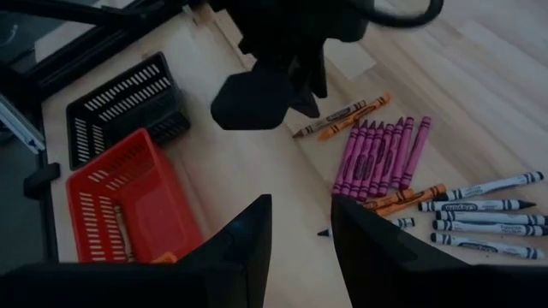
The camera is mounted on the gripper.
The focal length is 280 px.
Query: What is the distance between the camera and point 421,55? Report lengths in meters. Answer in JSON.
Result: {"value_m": 0.33}
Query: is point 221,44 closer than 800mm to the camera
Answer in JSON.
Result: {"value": true}
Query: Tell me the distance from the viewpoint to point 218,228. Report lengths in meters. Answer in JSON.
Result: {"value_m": 0.31}
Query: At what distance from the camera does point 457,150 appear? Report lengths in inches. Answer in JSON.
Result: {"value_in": 11}
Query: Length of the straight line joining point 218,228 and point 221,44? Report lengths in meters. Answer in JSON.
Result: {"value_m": 0.28}
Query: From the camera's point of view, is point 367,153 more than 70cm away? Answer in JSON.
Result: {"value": false}
